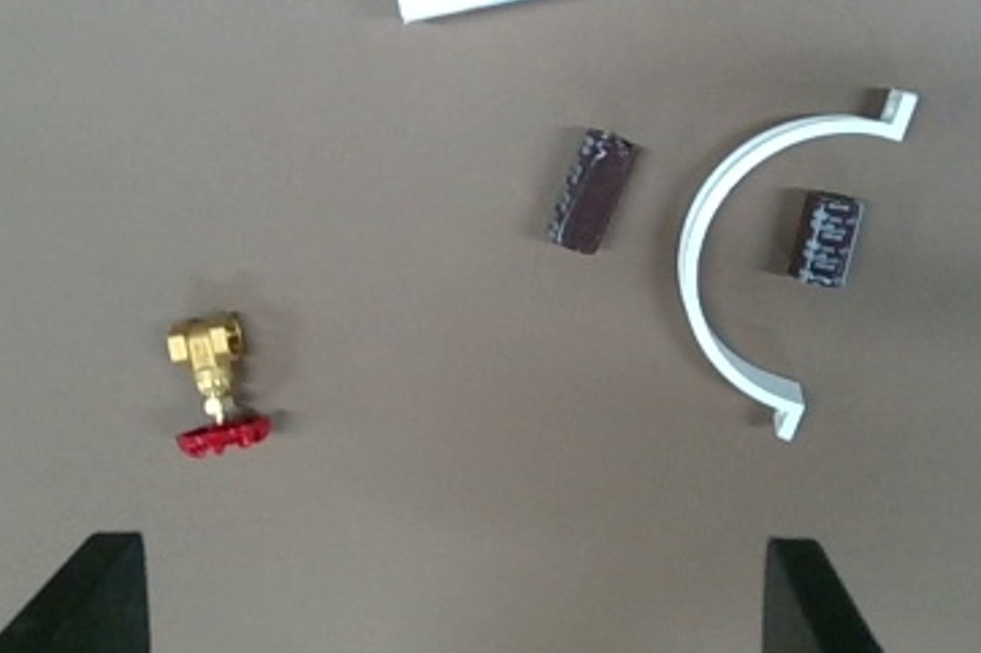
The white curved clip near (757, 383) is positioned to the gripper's right.
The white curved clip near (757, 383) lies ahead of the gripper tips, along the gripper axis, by forty-one centimetres.
